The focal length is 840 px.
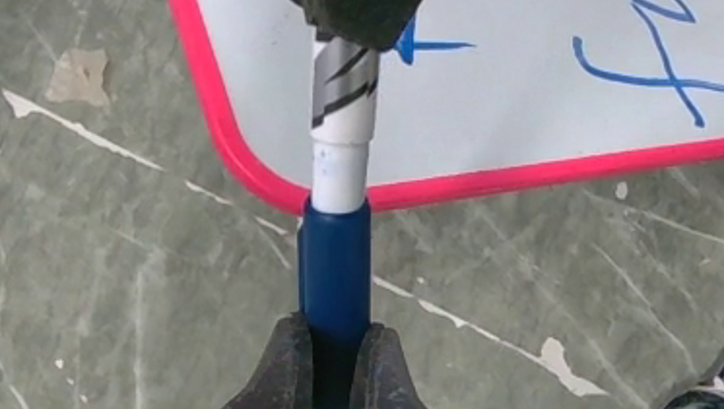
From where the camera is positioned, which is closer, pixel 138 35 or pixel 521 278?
pixel 521 278

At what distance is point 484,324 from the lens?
1.169ft

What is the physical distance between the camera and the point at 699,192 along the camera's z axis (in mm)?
361

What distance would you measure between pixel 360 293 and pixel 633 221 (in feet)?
0.831

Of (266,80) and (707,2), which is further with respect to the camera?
(707,2)

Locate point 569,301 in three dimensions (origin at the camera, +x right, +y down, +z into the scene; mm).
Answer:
(89, 42, 354)

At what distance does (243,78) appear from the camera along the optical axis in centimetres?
20.9

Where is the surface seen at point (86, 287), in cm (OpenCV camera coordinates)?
(-12.8, 3.9, 39.0)

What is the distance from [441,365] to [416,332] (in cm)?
1.8

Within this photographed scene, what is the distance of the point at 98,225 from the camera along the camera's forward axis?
1.313ft

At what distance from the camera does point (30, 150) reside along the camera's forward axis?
420 millimetres

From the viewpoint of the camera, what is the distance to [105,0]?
1.454 feet

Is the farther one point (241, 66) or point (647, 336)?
point (647, 336)

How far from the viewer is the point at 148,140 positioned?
412mm

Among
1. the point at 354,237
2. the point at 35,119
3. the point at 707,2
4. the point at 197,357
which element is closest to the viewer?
the point at 354,237

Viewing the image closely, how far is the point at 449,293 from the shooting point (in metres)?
0.363

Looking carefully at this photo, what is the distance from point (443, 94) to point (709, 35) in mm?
124

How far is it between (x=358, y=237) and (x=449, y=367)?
0.232 m

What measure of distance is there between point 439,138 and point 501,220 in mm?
153

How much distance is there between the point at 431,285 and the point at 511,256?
0.121 ft

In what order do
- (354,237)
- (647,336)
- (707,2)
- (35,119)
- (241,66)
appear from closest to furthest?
(354,237) < (241,66) < (707,2) < (647,336) < (35,119)

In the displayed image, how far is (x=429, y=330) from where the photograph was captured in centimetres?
35.9

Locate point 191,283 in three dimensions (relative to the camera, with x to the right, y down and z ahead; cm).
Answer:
(-7.8, 3.7, 38.3)
